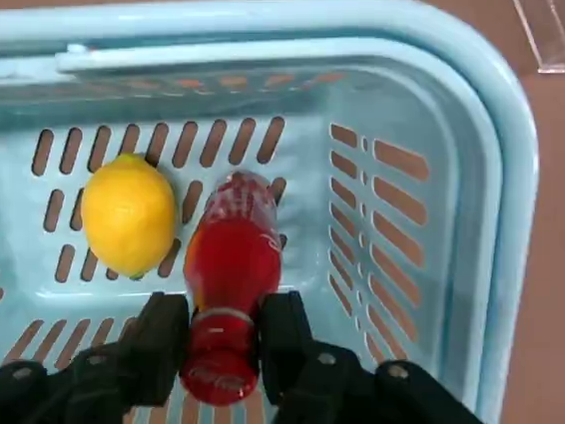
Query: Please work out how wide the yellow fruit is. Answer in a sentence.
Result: Side to side, the width of the yellow fruit is about 7.3 cm.
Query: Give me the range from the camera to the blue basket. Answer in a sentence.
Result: The blue basket has a depth from the camera of 12.0 cm.
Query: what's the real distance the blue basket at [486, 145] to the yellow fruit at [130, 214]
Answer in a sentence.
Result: The straight-line distance between the blue basket and the yellow fruit is 20.3 cm.
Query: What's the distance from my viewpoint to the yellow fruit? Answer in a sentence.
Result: The image puts the yellow fruit at a depth of 25.1 cm.
